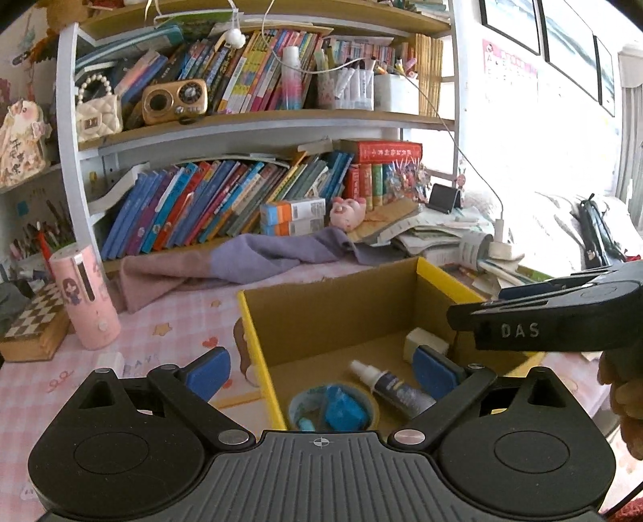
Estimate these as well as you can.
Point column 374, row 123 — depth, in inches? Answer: Estimated at 28.9 inches.
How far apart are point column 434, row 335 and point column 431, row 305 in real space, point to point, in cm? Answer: That's roughly 4.1 centimeters.
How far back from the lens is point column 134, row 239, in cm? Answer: 61.0 centimeters, roughly.
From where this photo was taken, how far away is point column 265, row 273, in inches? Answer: It's 23.5 inches away.
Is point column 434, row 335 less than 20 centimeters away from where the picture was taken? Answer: No.
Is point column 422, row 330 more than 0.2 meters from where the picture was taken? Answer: Yes.
